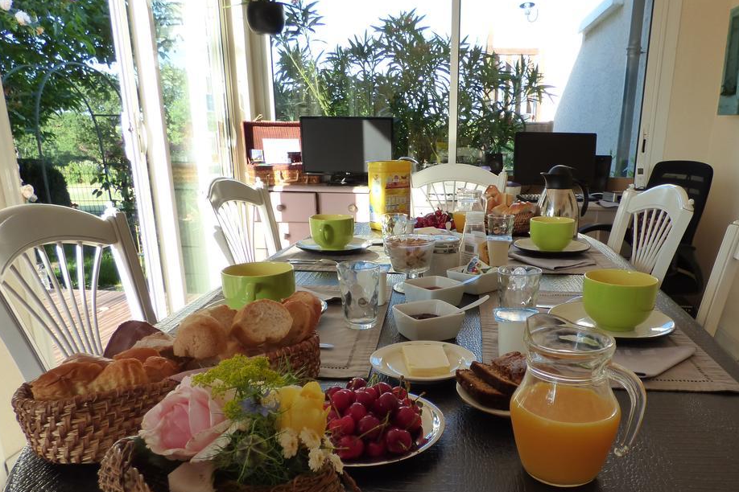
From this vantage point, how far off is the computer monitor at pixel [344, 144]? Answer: 374 centimeters
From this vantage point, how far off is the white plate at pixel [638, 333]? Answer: 119 centimeters
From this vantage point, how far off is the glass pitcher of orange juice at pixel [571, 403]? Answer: 79 centimeters
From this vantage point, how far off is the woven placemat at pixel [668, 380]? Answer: 105 centimeters
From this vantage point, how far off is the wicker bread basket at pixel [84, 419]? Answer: 77 centimeters
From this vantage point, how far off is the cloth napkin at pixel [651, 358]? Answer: 111 centimeters
